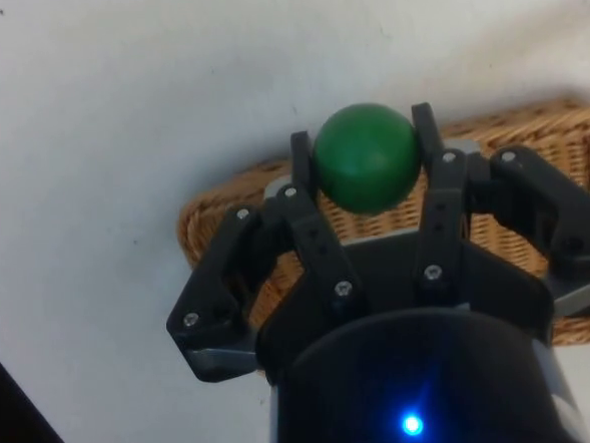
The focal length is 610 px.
the spot at pixel <40, 185> behind the spot at pixel <558, 30> (depth) (mm):
83
the spot at pixel <130, 408> behind the spot at pixel <138, 181> (depth) (mm):
166
lens-to-spot at pixel <221, 120> distance (mm):
407
spatial distance the spot at pixel <138, 181> to the spot at pixel <558, 30> (mm):
290
the spot at pixel <150, 98> camera distance (mm):
399
the spot at pixel <560, 86> distance from viewpoint (mm):
383
